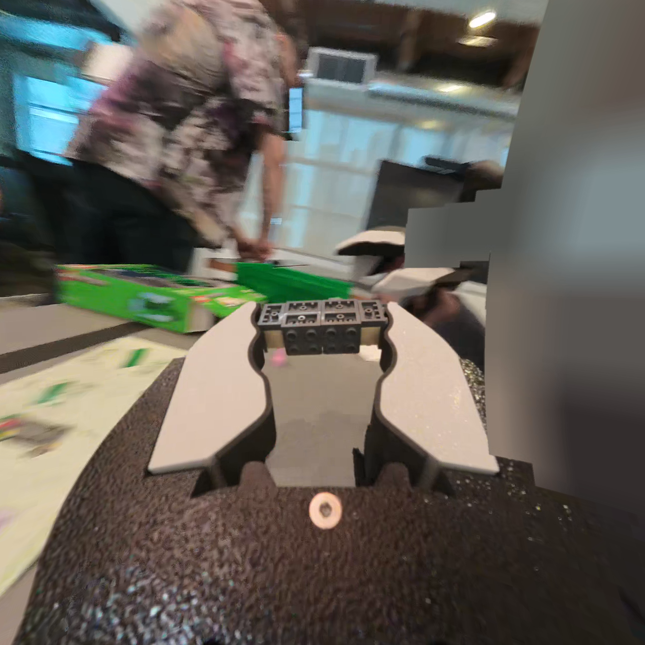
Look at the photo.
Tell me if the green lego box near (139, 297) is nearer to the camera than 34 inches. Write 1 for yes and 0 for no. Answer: 1
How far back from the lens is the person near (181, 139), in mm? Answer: 761 millimetres.
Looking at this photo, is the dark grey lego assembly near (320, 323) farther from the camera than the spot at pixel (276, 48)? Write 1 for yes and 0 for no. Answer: 0
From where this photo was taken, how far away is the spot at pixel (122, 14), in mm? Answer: 2358 millimetres.
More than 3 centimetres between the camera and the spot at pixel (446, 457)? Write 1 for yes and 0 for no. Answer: 1
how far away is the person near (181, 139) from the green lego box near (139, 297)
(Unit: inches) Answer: 21.2 inches.
